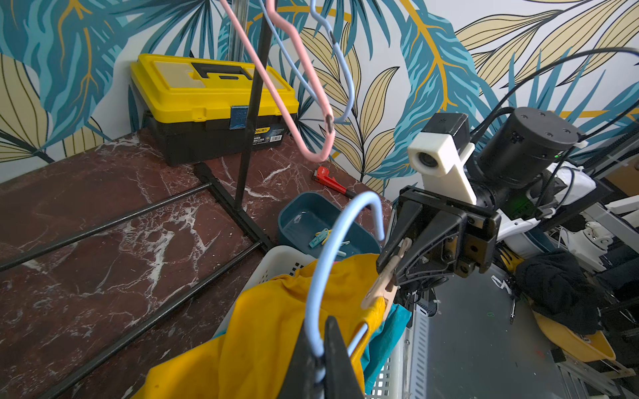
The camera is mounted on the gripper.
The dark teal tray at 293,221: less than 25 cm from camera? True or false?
false
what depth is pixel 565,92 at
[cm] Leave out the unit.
50.3
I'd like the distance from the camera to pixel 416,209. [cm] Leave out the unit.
23.8
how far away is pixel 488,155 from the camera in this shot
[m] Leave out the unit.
0.247
